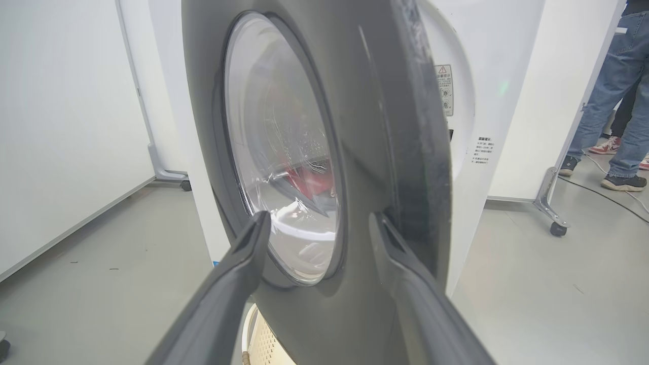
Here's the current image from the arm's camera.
hey which is further back, the point at column 586, row 287 or the point at column 520, row 121 -> the point at column 520, row 121
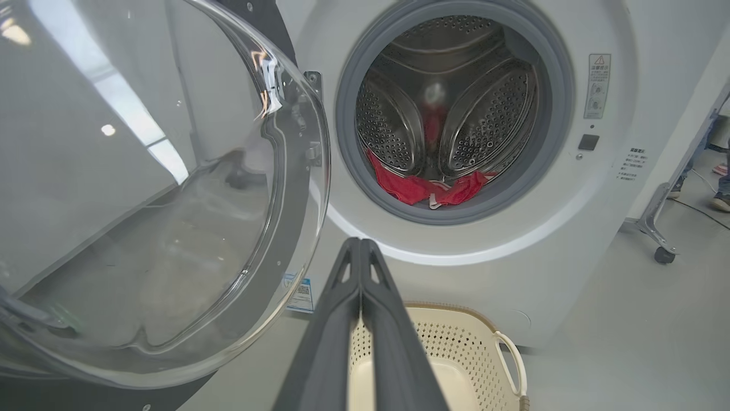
hey which is further back, the point at column 609, row 16 or the point at column 445, row 377 -> the point at column 445, row 377
